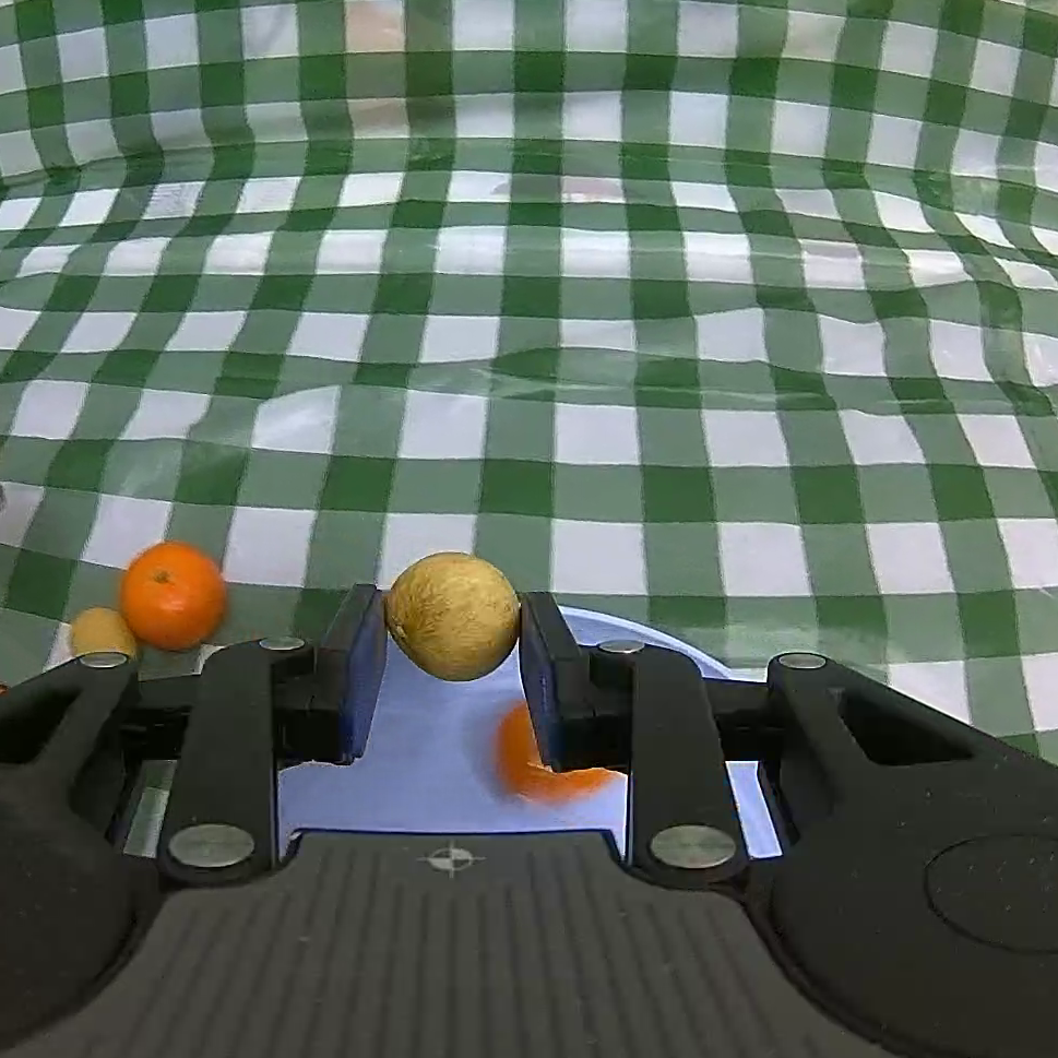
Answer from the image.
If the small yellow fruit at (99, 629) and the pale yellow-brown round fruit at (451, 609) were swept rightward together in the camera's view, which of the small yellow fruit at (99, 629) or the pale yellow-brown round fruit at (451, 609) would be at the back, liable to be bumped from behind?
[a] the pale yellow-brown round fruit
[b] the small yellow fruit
b
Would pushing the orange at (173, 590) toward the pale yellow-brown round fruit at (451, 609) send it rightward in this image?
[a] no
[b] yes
b
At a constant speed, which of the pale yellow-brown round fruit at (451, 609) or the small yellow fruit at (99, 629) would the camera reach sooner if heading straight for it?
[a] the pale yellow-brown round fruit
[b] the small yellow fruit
a
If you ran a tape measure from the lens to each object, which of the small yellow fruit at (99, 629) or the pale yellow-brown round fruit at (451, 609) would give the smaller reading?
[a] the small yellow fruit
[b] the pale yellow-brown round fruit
b
